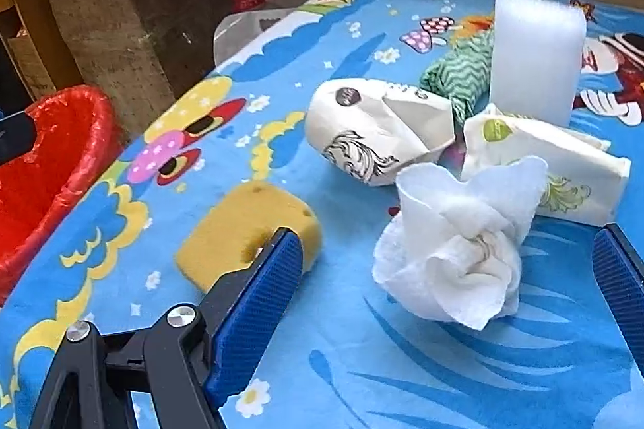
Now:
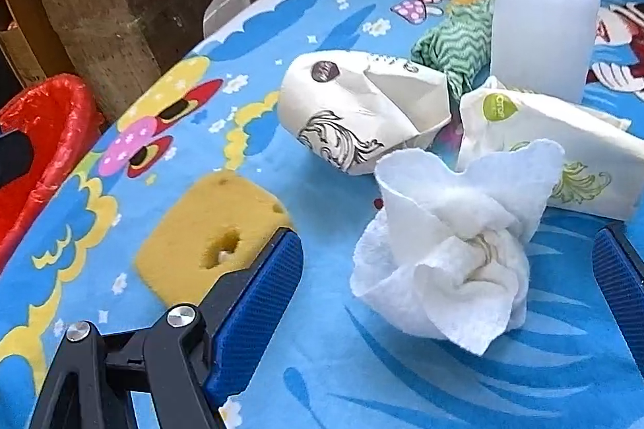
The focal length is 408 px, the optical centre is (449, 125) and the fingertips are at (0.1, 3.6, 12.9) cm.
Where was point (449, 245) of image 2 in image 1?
[455, 242]
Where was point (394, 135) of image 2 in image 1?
[407, 153]
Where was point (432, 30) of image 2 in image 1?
[438, 61]
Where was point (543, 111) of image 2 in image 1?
[534, 134]
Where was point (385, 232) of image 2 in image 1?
[400, 233]
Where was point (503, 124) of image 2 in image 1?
[500, 144]
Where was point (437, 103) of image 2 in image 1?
[443, 126]
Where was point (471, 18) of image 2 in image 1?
[473, 51]
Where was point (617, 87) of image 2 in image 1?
[602, 112]
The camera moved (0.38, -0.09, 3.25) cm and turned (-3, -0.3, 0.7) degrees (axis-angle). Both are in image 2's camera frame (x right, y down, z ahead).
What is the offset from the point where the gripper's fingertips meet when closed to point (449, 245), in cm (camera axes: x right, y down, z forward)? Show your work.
Match in image 1: (455, 242)
Lens distortion: small
Corrected for the turn = (455, 242) rotated by (3, 0.3, -0.7) degrees = (458, 219)
Parallax in y = 219 - 245 = -26 px
Pixels from centre = 219 - 125 = 94 px
Depth = (focal length · move down - pixels from centre · move ahead) / parallax = (408 · (-0.09) - 94 · 3.25) / (-26) = (-36.72 - 305.5) / (-26) = -342.22 / (-26) = 13.2 cm
Right of the camera = (x - centre x) · depth / focal length = (449 - 449) · 13.2 / 408 = 0.0 cm
Down from the camera = (y - centre y) · depth / focal length = (245 - 125) · 13.2 / 408 = 3.9 cm
From the fingertips = (right, down, depth) - fingertips = (0.0, 3.9, 13.2) - (0.1, 3.6, 12.9) = (-0.1, 0.3, 0.3) cm
Would the fingertips close on that exact spot? yes
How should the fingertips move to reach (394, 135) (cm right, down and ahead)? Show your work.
Match in image 1: (407, 153)
Lens distortion: too large to triangulate
Estimated depth ≈ 17.5 cm
Right of the camera = (x - centre x) · depth / focal length = (394 - 449) · 17.5 / 408 = -2.4 cm
Down from the camera = (y - centre y) · depth / focal length = (135 - 125) · 17.5 / 408 = 0.4 cm
From the fingertips = (right, down, depth) - fingertips = (-2.4, 0.4, 17.5) - (0.1, 3.6, 12.9) = (-2.5, -3.2, 4.6) cm
Would the fingertips close on that exact spot? no
